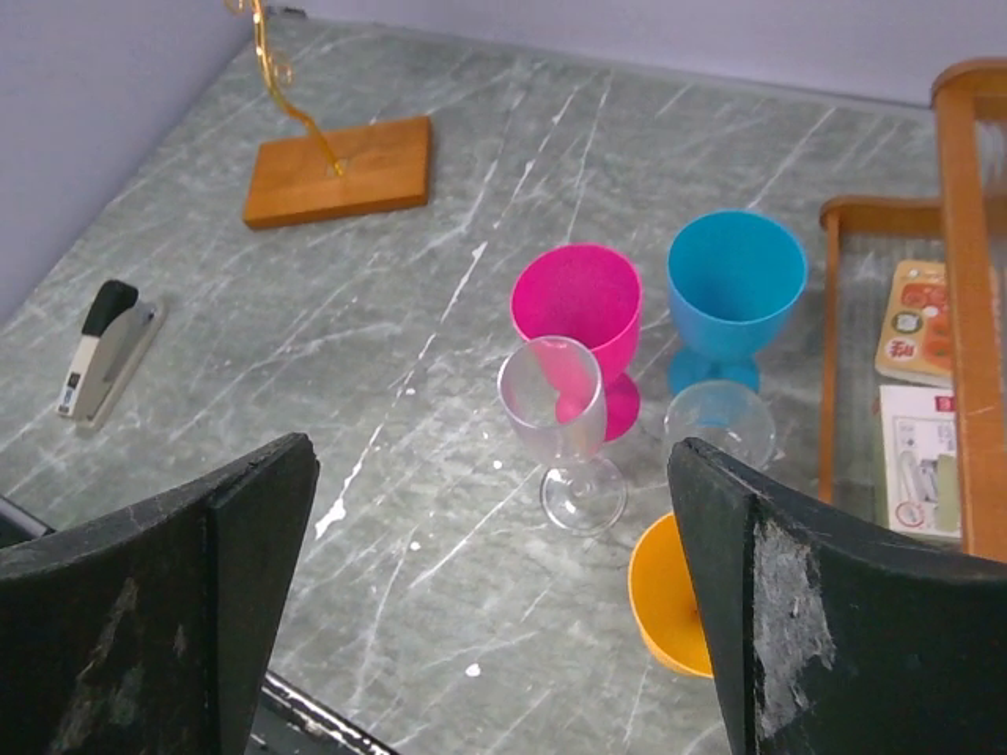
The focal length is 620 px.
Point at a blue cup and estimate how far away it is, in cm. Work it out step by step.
Pixel: (735, 263)
Opposite edges: (737, 211), (737, 360)
Apparent size = 360 - 211 = 149 px
Actual size ≈ 9.7 cm
Depth = focal length * actual size / apparent size = 620 * 9.7 / 149 = 40.4 cm
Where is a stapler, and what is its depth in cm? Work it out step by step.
Pixel: (120, 329)
Opposite edges: (74, 420), (138, 292)
Apparent size = sqrt((138 - 74)^2 + (420 - 292)^2) = 143 px
Actual size ≈ 14.2 cm
Depth = focal length * actual size / apparent size = 620 * 14.2 / 143 = 61.6 cm
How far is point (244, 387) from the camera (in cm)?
61.0
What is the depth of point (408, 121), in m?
0.706
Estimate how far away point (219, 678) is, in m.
0.099
